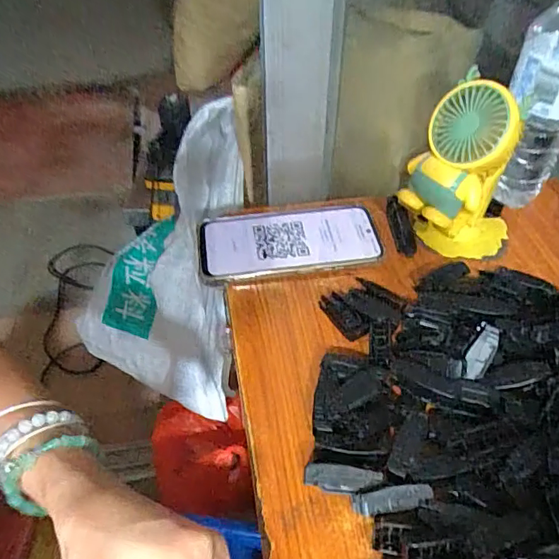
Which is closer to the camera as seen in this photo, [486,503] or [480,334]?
[486,503]

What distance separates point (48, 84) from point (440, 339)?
1.992m

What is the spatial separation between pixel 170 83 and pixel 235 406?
1.401 meters

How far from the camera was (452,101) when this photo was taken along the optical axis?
1.268 feet

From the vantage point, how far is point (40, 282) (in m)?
1.271

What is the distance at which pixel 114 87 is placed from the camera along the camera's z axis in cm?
190.7

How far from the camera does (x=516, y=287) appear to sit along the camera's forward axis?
41.6 centimetres

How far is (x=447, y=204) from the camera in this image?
0.402 metres

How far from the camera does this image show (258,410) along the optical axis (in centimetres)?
35.7

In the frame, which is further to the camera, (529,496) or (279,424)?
(279,424)

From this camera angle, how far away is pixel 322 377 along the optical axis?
354 mm

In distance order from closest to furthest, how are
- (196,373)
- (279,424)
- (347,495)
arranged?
(347,495) < (279,424) < (196,373)

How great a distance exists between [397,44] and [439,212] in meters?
0.400

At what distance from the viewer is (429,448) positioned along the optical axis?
12.54 inches

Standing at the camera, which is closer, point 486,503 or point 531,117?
point 486,503

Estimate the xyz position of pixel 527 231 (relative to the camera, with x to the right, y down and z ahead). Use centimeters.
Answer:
(25.1, -4.8, 50.1)

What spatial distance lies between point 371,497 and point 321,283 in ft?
0.641

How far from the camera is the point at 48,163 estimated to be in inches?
67.75

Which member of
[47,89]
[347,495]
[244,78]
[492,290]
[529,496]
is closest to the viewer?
[529,496]

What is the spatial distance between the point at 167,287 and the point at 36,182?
3.702 feet

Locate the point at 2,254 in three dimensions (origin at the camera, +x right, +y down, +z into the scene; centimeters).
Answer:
(-72.7, -6.4, 135.5)

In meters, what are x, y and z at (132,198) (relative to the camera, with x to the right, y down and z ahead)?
(-0.445, -0.245, 1.564)

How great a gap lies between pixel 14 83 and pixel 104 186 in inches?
27.92
